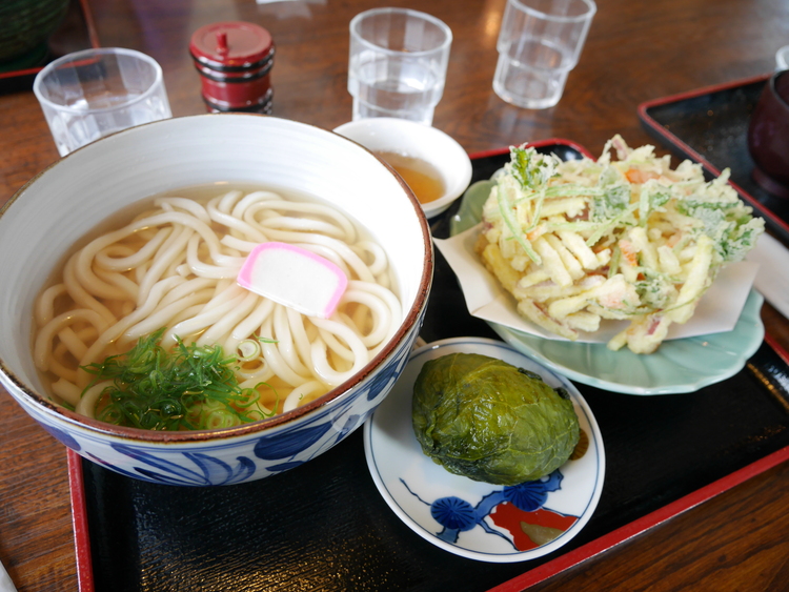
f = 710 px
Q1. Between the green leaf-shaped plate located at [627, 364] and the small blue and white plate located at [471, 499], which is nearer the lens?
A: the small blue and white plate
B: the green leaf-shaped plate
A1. A

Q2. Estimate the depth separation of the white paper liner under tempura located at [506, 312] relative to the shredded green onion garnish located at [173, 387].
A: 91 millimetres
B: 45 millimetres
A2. A

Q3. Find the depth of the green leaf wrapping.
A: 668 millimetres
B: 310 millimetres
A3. B

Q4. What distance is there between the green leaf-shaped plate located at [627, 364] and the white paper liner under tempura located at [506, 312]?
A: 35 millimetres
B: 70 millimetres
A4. B

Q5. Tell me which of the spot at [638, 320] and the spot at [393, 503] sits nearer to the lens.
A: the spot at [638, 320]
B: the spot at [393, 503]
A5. B

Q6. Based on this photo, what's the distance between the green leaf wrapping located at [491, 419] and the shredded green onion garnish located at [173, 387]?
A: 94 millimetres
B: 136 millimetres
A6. B

